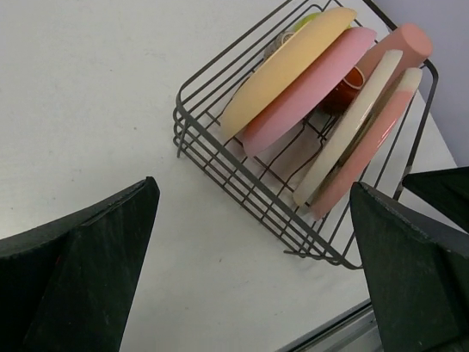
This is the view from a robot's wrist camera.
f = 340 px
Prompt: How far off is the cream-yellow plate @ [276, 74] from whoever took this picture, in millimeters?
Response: ~291 millimeters

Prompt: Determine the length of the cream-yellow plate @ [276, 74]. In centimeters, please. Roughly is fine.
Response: ~17 centimeters

